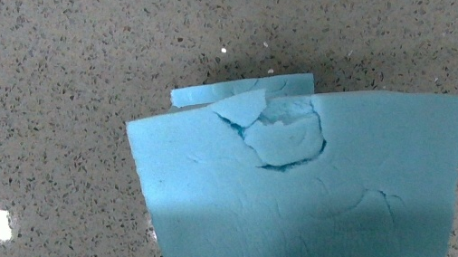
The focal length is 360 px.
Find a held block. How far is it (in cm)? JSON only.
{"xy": [300, 227], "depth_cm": 6.7}
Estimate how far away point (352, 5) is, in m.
0.201
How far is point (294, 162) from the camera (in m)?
0.065
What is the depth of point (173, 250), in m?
0.070
